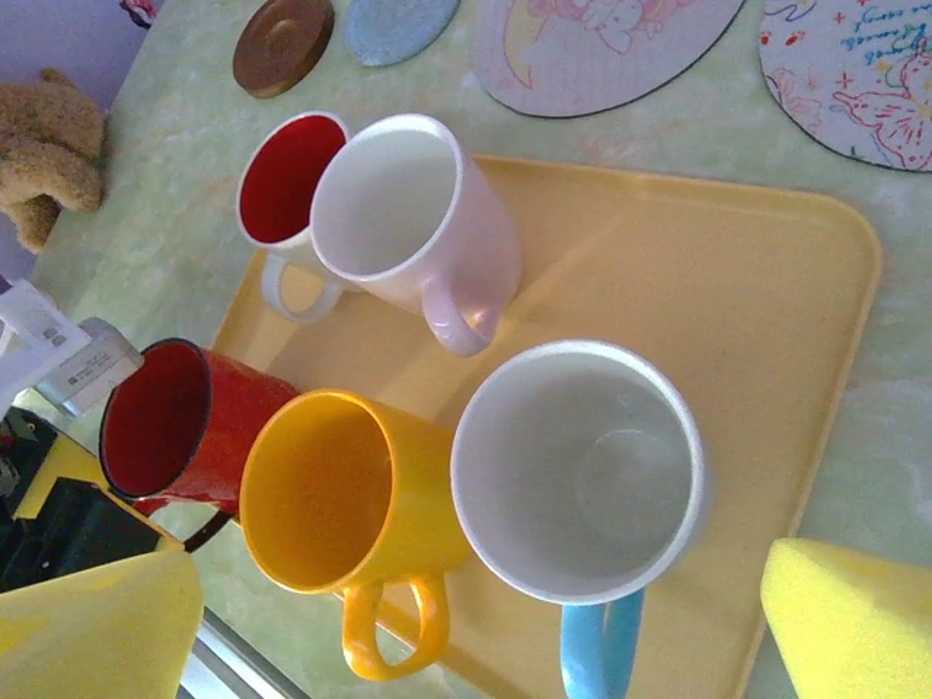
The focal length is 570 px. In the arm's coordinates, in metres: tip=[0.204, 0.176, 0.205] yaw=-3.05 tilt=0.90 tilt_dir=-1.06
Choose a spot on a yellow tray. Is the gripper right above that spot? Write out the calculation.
Yellow tray: pixel (743, 287)
Spot straight below the gripper: (623, 565)
Gap right in the image ~ 0.049 m
Gap up in the image ~ 0.123 m
Image right, in the arm's axes = (cos(yaw), sin(yaw)) = (cos(-3.05), sin(-3.05)) = (-0.996, -0.091)
Image up, in the arm's axes = (-sin(yaw), cos(yaw)) = (0.091, -0.996)
Move = gap right * image right + gap up * image up = 0.049 * (-0.996, -0.091) + 0.123 * (0.091, -0.996) = (-0.038, -0.127) m
Goal = tip + move = (0.204, 0.176) + (-0.038, -0.127) = (0.166, 0.049) m
Distance to move = sqrt((-0.038)**2 + (-0.127)**2) = 0.133 m
Lined up (within 0.02 m)? 0.133 >= 0.02, so no
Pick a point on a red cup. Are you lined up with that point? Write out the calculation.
Red cup: pixel (185, 418)
Spot straight below the gripper: (623, 565)
Gap right in the image ~ -0.253 m
Gap up in the image ~ 0.085 m
Image right, in the arm's axes = (cos(yaw), sin(yaw)) = (cos(-3.05), sin(-3.05)) = (-0.996, -0.091)
Image up, in the arm's axes = (-sin(yaw), cos(yaw)) = (0.091, -0.996)
Move = gap right * image right + gap up * image up = -0.253 * (-0.996, -0.091) + 0.085 * (0.091, -0.996) = (0.260, -0.062) m
Goal = tip + move = (0.204, 0.176) + (0.260, -0.062) = (0.464, 0.114) m
Distance to move = sqrt(0.260**2 + (-0.062)**2) = 0.267 m
Lined up (within 0.02 m)? 0.267 >= 0.02, so no
